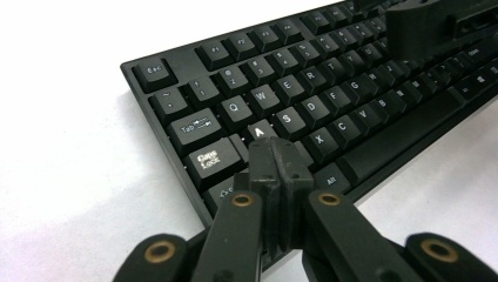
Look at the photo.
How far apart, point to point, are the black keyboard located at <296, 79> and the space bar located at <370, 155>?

2.5 in

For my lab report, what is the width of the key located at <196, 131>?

0.7 in

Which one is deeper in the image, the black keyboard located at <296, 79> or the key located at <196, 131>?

the black keyboard

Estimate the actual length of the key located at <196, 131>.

1.0 in

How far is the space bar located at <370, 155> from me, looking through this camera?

5.6 in

